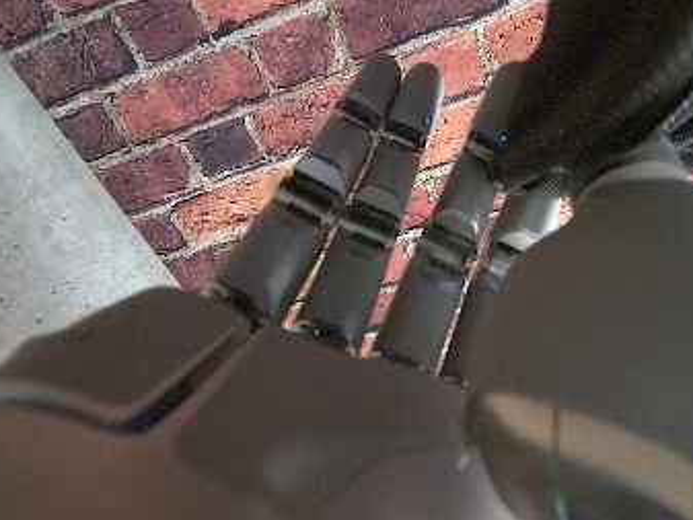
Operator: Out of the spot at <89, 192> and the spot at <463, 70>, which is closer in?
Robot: the spot at <463, 70>
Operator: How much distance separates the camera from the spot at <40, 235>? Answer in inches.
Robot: 27.8 inches
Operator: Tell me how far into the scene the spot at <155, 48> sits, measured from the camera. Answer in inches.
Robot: 22.6 inches
